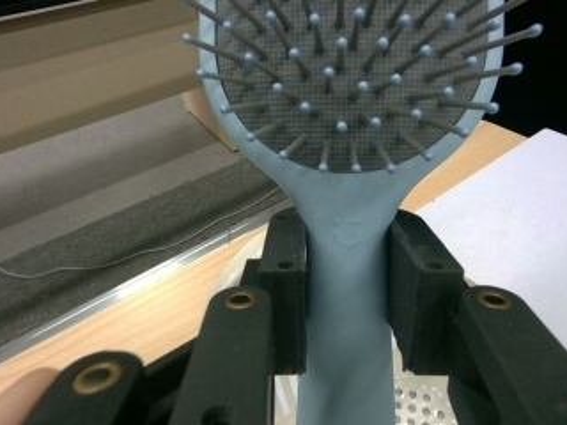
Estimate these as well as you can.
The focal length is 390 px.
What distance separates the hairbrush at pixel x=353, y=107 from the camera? 8.4 centimeters
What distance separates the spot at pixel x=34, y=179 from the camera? 174.5 centimeters
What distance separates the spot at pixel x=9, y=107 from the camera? 119.8 centimeters
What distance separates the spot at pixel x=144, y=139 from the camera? 191.9 centimeters
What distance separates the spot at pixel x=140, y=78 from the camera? 136.8 centimeters
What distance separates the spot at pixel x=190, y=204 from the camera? 150.3 centimeters
